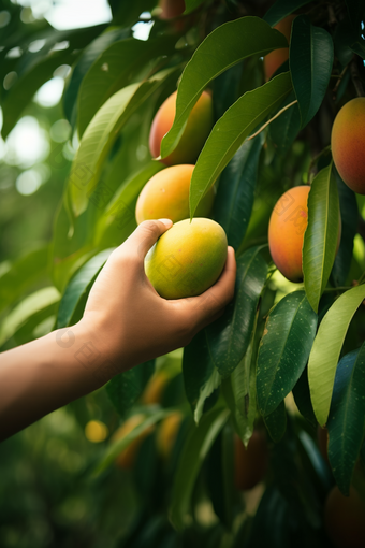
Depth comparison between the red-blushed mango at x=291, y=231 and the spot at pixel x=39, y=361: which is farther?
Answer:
the red-blushed mango at x=291, y=231
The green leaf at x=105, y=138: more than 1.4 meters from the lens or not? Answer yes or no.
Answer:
no
